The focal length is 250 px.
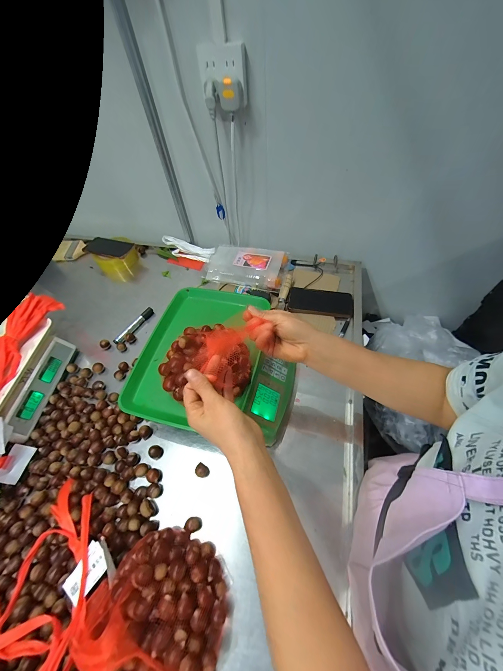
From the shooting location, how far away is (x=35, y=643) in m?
0.34

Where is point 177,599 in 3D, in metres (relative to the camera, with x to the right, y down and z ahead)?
(-0.102, 0.361, 0.338)

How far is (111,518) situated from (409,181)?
3.086ft

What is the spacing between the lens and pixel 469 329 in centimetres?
78.7

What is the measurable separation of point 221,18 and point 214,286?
49.5 cm

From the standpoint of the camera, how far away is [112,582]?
1.134 feet

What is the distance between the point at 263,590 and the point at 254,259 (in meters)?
0.64

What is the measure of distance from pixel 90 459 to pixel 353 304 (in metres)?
0.68

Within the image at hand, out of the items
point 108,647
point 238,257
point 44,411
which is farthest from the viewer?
point 238,257

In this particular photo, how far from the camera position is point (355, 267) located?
716 mm

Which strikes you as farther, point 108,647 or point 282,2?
point 282,2

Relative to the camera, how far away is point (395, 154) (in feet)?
1.71

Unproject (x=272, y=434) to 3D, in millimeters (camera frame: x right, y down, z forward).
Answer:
(40, 183, 456)

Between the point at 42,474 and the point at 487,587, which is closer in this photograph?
the point at 487,587

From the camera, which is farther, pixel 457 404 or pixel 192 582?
pixel 192 582

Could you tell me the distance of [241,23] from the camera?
1.332 ft

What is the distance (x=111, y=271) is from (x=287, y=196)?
0.59 metres

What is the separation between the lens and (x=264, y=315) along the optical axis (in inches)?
14.34

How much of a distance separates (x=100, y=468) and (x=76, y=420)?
111 millimetres

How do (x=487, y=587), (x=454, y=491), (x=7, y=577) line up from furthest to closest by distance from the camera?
(x=7, y=577)
(x=454, y=491)
(x=487, y=587)

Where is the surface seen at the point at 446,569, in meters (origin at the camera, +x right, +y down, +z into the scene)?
(0.147, 0.176, 0.186)

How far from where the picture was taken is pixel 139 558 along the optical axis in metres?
0.35

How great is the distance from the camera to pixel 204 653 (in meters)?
0.31
